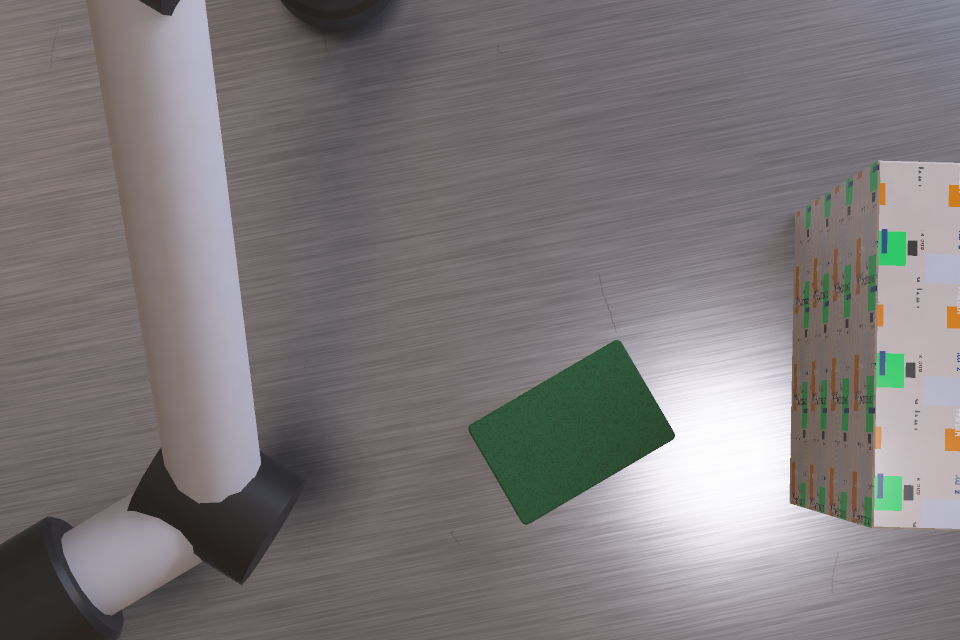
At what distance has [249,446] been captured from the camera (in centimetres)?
79.2

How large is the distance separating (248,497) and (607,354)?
0.24m

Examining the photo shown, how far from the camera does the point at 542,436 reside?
0.96 metres

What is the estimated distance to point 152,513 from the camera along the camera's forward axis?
0.80m

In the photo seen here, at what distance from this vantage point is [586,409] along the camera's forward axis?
37.77 inches

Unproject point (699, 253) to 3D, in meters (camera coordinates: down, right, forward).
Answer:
(-0.037, 0.123, 1.002)

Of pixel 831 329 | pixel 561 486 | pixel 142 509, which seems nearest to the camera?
pixel 142 509

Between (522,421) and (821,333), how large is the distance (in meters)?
0.17

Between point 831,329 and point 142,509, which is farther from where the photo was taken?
point 831,329

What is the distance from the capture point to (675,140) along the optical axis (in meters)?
1.00

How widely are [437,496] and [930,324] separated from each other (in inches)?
12.60

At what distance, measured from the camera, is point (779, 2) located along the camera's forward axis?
3.311 feet

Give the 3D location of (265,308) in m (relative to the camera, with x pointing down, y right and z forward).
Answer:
(-0.006, -0.120, 1.001)

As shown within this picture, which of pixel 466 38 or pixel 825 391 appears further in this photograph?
pixel 466 38

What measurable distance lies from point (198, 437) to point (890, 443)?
30.3cm

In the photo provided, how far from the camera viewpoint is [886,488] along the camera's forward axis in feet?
2.57

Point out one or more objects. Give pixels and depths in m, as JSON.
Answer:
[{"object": "sponge", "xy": [571, 432], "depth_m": 0.959}]

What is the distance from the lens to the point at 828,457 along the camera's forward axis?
0.89 metres
